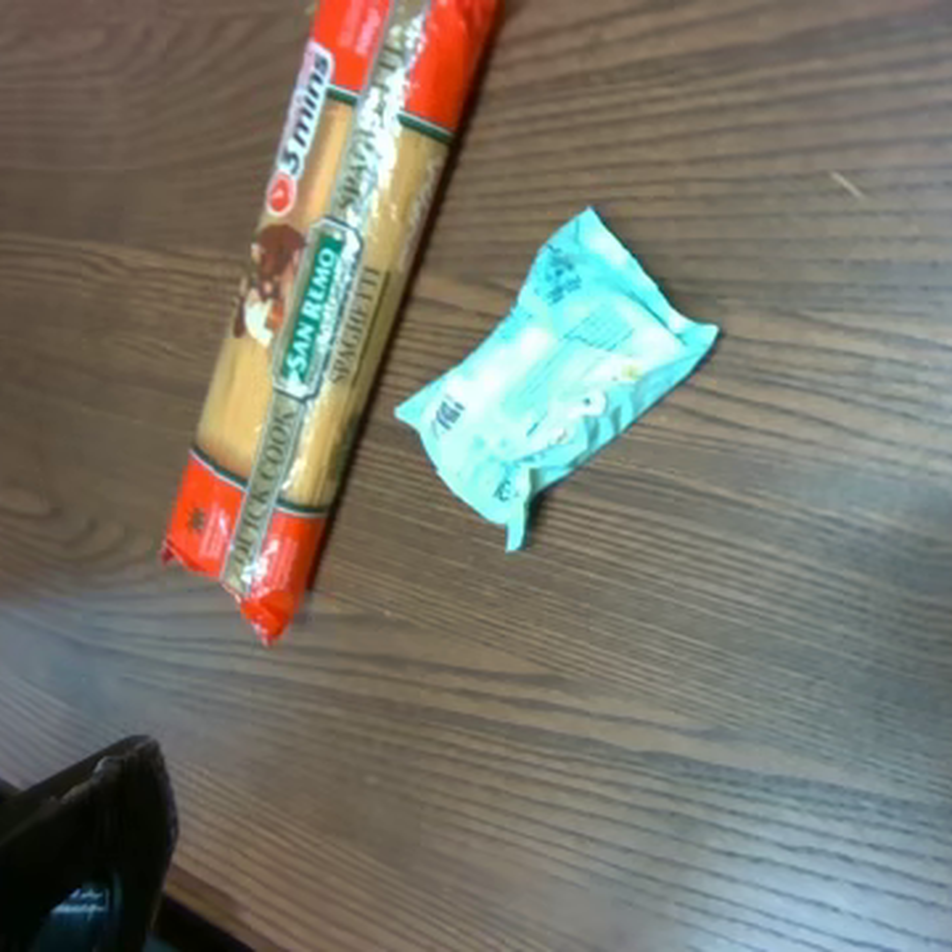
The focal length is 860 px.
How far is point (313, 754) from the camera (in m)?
0.438
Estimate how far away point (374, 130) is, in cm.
35.9
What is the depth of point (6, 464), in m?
0.554
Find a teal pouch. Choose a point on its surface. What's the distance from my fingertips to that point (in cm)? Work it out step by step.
Where the fingertips would meet: at (580, 786), depth ~ 9.5 cm
Teal pouch: at (593, 347), depth ~ 32.7 cm
Forward = object depth - fingertip depth = 32.7 - 9.5 = 23.2 cm
Right of the fingertips ~ 0.5 cm
Down from the fingertips ~ -8.2 cm
Straight-line distance = sqrt(forward**2 + right**2 + down**2) = sqrt(23.2**2 + 0.5**2 + (-8.2)**2) = 24.6 cm
